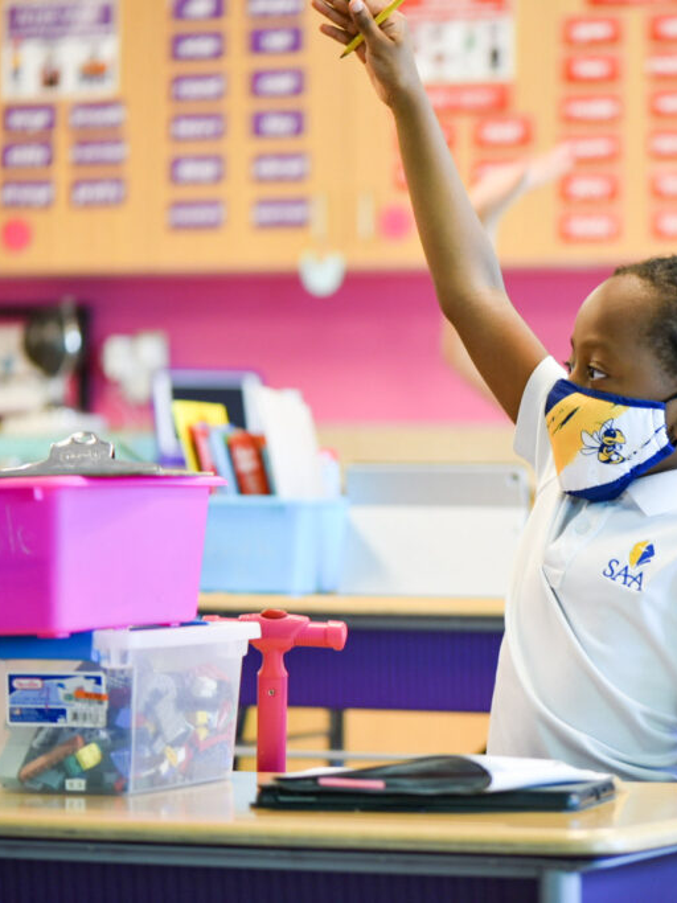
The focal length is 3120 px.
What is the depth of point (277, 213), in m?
8.227
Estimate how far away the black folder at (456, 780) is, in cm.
186.4
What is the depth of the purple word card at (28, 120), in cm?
854.7
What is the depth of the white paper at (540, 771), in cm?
192.6
